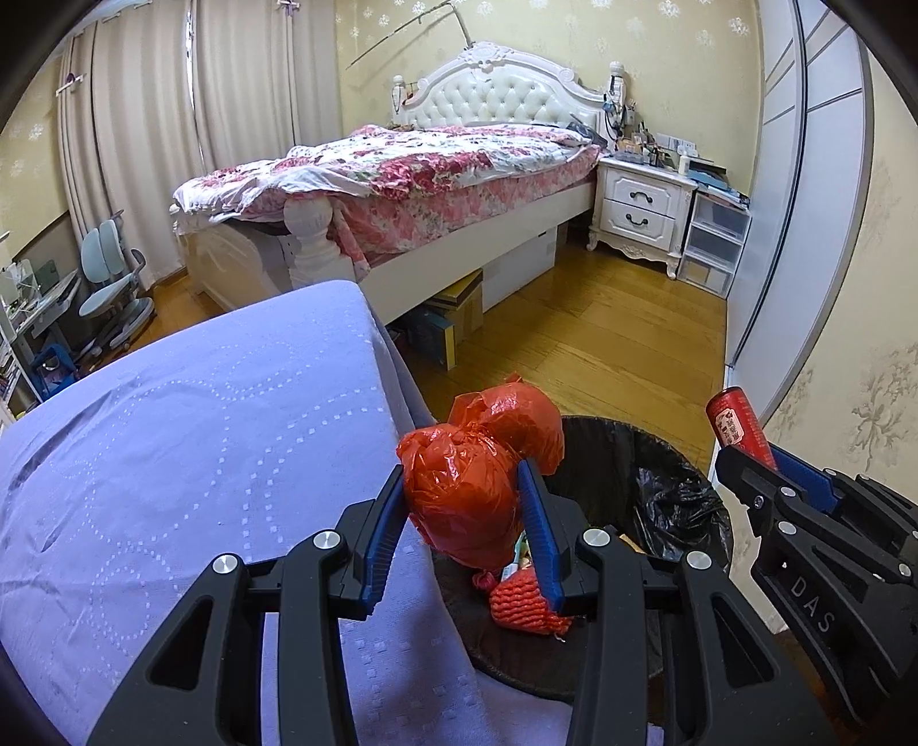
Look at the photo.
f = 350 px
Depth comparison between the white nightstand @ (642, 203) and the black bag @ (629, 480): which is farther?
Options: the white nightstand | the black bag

the white nightstand

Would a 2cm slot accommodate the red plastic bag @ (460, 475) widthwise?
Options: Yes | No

No

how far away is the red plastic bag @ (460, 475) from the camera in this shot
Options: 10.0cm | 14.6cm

10.0cm

